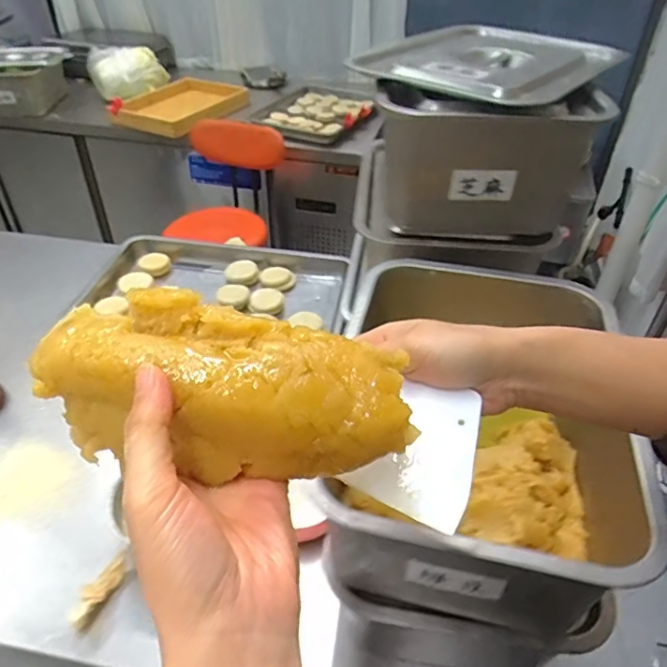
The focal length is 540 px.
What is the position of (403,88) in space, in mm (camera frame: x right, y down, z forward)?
(82, -289, 636)

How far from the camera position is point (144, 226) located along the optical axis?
206.5cm

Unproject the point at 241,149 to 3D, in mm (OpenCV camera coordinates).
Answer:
(-286, -571, 1675)

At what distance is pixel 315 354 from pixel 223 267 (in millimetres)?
901

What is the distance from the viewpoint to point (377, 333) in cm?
35.2

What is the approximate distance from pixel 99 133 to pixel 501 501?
1826 mm

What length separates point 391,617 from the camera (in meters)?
0.466

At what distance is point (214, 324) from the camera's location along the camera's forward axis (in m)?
0.252

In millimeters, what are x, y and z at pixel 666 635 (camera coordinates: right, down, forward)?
(812, 737, 1316)

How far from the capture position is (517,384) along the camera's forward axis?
0.323m

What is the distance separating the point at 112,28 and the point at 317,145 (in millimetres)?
1345

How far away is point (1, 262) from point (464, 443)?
1.108m

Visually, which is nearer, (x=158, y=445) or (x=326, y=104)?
(x=158, y=445)

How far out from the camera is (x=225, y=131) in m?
1.614

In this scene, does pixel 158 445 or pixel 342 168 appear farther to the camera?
pixel 342 168

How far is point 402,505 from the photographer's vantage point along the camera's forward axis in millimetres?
284

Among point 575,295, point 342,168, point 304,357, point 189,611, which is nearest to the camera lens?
point 189,611

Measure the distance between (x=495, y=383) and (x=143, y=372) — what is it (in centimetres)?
20.0

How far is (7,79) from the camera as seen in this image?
5.913ft

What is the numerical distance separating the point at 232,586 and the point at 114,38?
8.801ft

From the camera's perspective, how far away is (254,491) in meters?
0.251

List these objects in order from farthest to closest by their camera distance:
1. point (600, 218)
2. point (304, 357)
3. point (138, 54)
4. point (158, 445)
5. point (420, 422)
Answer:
point (600, 218)
point (138, 54)
point (420, 422)
point (304, 357)
point (158, 445)

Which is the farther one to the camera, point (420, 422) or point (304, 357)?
point (420, 422)
